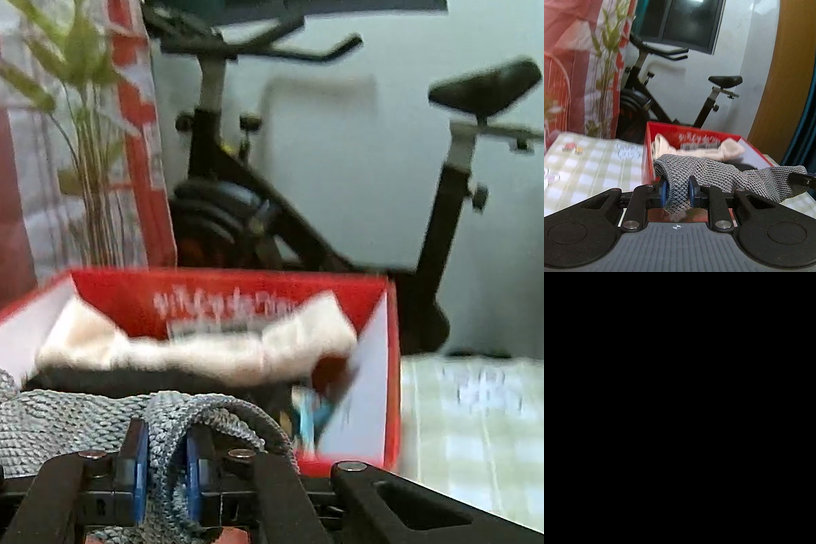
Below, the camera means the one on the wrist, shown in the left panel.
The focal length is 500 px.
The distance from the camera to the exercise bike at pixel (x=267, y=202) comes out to 118.5 cm.
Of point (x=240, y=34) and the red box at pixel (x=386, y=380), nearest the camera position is the red box at pixel (x=386, y=380).
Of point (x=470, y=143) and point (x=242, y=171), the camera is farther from point (x=242, y=171).
